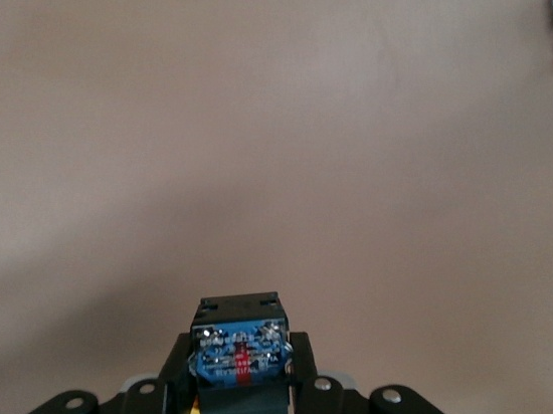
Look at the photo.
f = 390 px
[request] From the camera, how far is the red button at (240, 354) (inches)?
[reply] 5.4
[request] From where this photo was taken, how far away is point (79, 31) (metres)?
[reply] 0.394
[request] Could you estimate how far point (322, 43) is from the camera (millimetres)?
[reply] 410
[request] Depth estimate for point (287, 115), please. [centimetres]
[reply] 42.1
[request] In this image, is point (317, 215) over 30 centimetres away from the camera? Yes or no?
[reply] yes
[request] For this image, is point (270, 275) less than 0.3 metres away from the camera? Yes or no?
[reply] no
